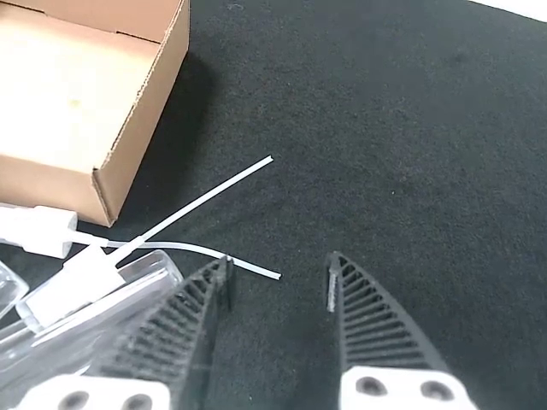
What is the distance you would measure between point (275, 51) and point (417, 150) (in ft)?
0.40

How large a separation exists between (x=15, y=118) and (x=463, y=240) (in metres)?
0.27

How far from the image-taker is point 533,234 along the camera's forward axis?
0.24 m

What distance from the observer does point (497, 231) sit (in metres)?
0.24

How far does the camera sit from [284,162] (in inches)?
9.24

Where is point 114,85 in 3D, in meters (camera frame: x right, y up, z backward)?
(-0.096, 0.072, -0.243)

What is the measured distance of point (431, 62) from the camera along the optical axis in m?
0.30

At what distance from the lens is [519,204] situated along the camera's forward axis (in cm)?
25.0

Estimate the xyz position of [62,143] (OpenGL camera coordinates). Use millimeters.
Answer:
(-115, 33, -219)

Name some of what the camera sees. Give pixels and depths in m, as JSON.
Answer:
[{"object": "bottle", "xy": [95, 320], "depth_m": 0.179}, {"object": "open box", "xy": [141, 128], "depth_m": 0.205}]

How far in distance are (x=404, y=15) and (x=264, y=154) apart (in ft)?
0.62

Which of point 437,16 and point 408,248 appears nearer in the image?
point 408,248

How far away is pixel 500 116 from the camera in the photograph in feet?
0.93

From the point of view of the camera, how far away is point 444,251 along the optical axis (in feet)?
0.74

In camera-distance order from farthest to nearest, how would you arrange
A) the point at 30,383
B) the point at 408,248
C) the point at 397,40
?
the point at 397,40, the point at 408,248, the point at 30,383

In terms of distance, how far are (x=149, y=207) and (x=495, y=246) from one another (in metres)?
0.20

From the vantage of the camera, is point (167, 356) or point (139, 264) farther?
point (139, 264)

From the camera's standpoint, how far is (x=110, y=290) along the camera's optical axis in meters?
0.18
